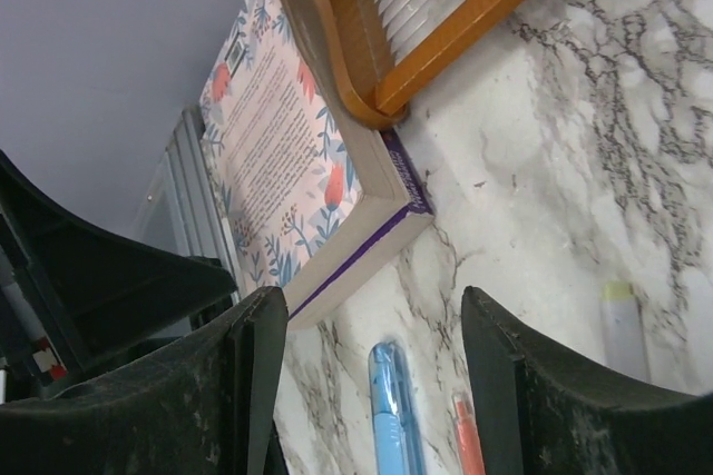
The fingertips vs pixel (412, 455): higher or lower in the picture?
higher
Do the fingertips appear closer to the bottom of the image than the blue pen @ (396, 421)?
no
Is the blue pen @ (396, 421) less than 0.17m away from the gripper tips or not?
yes
